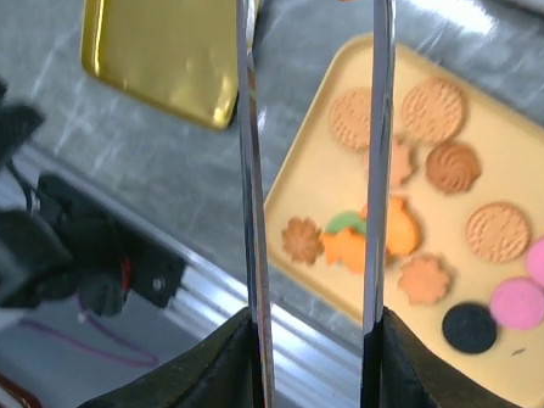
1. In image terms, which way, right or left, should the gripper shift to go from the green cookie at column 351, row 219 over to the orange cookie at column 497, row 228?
right
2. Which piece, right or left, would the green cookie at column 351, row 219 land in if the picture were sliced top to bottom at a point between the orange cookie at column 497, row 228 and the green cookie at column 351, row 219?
left
